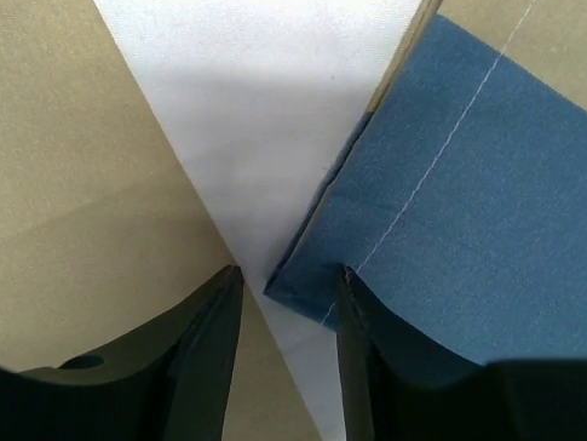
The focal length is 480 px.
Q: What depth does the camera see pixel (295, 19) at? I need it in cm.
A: Roughly 12.9 cm.
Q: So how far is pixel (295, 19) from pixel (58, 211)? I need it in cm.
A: Roughly 8.6 cm.
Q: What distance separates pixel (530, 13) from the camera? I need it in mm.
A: Roughly 136 mm.
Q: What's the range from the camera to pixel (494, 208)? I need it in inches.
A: Roughly 6.0 in.
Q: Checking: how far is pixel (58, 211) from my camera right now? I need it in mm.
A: Roughly 137 mm.
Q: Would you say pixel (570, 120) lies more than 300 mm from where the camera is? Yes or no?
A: No.
